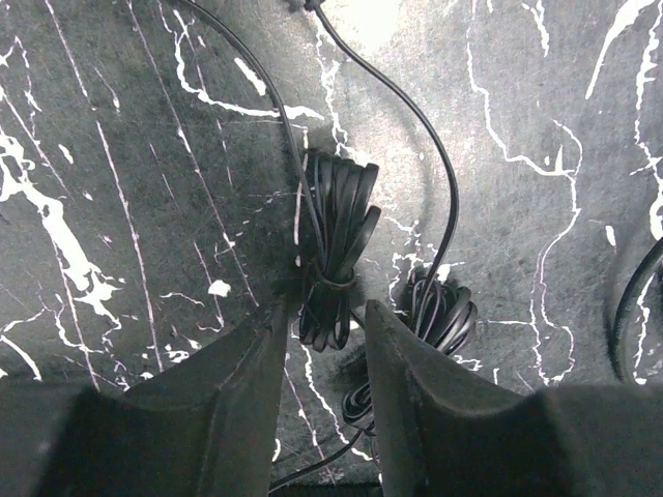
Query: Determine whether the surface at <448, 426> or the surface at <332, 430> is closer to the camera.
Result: surface at <448, 426>
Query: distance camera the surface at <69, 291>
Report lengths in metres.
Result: 0.132
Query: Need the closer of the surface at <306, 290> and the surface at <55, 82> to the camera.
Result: surface at <55, 82>
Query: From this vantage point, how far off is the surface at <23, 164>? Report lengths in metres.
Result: 0.114
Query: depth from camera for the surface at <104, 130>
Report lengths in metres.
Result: 0.115
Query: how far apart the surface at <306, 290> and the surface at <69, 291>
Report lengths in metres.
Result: 0.071
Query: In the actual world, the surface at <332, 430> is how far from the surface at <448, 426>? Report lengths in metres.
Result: 0.151
